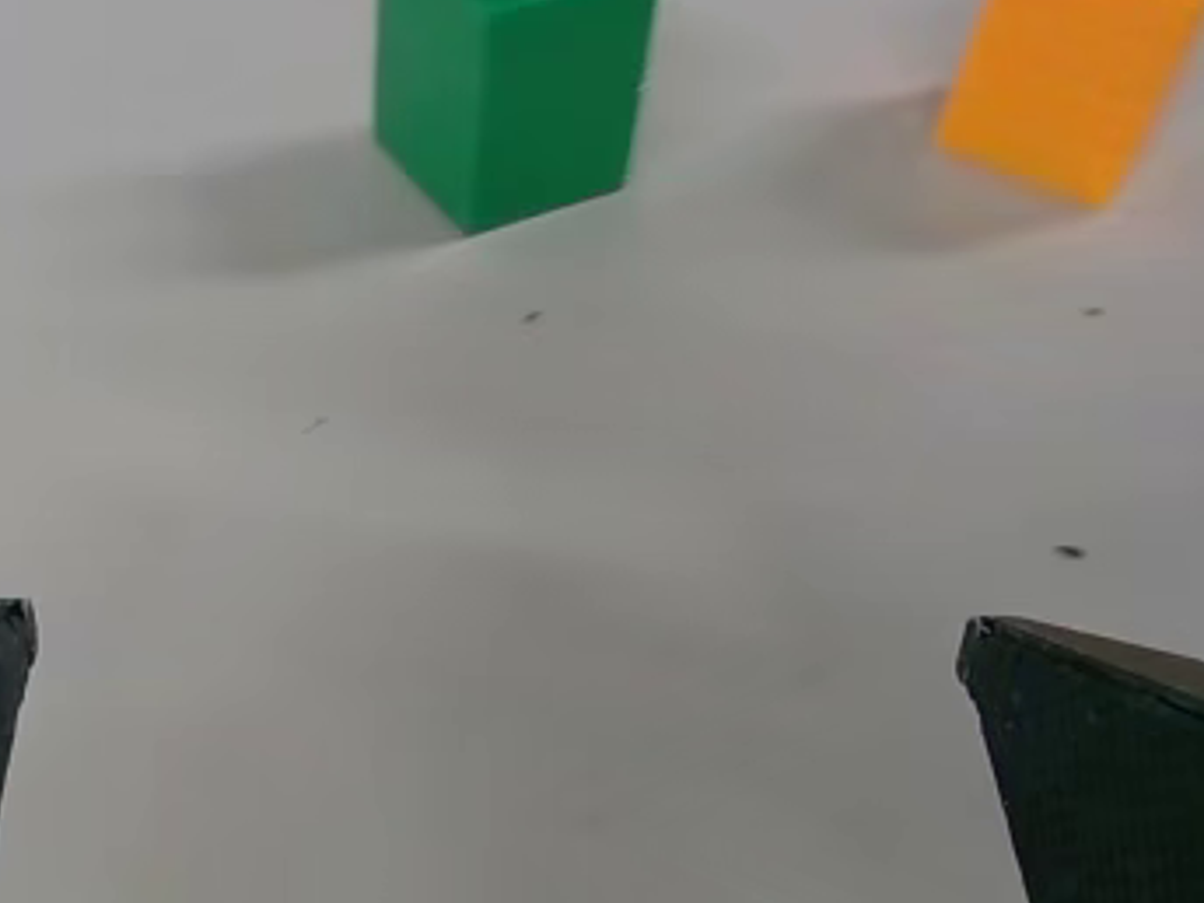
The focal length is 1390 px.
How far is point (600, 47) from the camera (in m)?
0.21
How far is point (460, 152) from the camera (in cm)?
21.3
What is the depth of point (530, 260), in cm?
21.3
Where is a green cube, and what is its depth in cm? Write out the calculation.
Location: (509, 54)
Edge pixels: (374, 47), (644, 57)
Apparent span = sqrt((644 - 374)^2 + (57 - 47)^2) = 270 px
Real span: about 4.3 cm
Depth = focal length * real span / apparent span = 1390 * 4.3 / 270 = 22.1 cm
